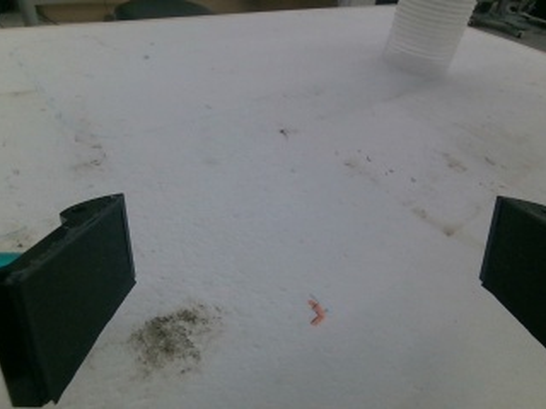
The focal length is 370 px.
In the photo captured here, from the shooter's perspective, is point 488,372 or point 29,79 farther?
point 29,79

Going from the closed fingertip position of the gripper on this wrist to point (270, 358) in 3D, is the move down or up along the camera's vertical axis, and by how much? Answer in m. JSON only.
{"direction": "down", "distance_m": 0.046}

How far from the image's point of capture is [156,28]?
387 mm

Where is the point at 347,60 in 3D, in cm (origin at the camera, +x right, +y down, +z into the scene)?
(7.9, -15.4, 39.3)

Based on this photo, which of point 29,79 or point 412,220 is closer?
point 412,220

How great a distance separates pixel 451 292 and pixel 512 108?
0.283 metres

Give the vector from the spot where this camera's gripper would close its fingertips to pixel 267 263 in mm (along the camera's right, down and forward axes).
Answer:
(-12, 18, 47)

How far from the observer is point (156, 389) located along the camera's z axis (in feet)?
0.374

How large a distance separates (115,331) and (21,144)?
0.445ft

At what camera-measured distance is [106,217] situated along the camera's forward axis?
0.069 m

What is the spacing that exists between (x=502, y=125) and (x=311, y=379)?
30.0 cm

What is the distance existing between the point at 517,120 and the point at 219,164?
0.287 meters

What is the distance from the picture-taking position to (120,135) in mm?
221

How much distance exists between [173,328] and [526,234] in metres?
0.111

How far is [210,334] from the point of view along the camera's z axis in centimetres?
13.1

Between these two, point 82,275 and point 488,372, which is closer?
point 82,275

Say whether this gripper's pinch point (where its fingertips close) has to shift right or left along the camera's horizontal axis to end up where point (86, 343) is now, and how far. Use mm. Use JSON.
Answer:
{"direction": "left", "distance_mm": 42}

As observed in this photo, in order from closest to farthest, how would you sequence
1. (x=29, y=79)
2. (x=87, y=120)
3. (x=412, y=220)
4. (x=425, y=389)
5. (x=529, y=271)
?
(x=529, y=271)
(x=425, y=389)
(x=412, y=220)
(x=87, y=120)
(x=29, y=79)

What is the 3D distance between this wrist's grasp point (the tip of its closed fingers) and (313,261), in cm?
5.6

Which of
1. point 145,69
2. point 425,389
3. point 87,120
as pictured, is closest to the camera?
point 425,389

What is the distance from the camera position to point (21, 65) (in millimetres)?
275

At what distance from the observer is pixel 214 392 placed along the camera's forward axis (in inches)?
4.57

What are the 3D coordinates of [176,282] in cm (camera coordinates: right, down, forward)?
(-3.8, 3.1, 14.6)

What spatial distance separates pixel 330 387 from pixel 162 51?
0.318m

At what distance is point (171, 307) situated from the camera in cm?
13.7

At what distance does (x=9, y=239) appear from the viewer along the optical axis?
0.493 ft

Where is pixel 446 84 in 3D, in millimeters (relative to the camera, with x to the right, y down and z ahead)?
(180, -125, 382)
